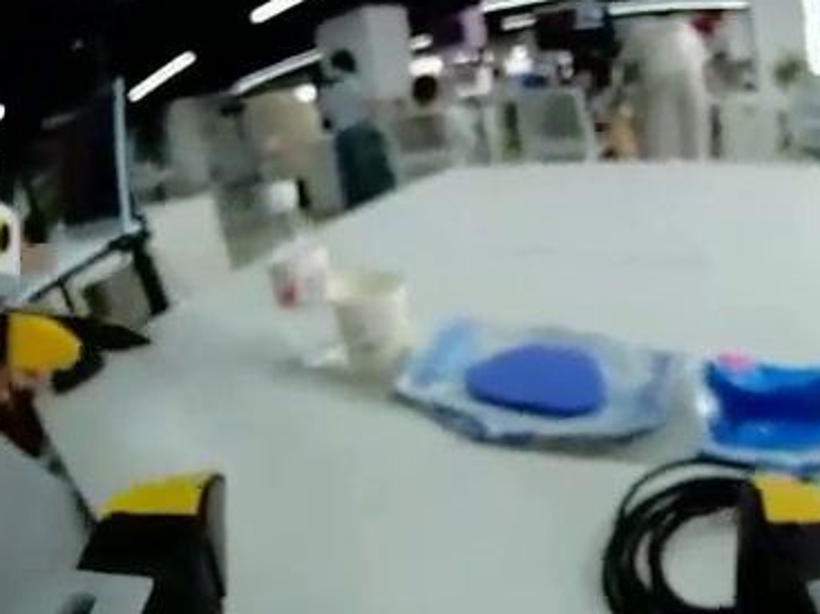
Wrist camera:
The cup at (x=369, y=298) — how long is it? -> 88 millimetres
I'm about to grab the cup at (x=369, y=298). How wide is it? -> 59 millimetres
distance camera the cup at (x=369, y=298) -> 379 millimetres
